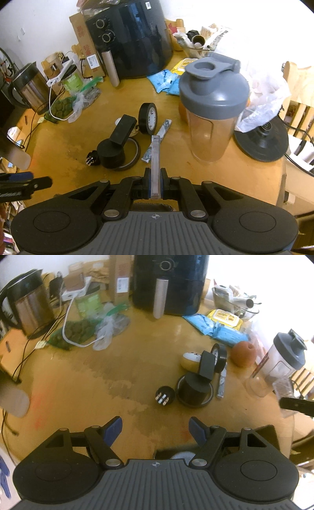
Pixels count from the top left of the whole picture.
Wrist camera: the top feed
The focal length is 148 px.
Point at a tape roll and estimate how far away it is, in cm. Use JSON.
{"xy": [148, 118], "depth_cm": 31.5}
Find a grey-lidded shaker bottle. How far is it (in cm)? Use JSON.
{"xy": [212, 110], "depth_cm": 14.5}
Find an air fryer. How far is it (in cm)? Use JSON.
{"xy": [133, 39], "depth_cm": 38.1}
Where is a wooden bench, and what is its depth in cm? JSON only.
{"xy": [58, 125], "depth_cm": 47.6}
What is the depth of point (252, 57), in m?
0.274
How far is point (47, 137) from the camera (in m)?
0.455
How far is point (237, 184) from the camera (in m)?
0.240
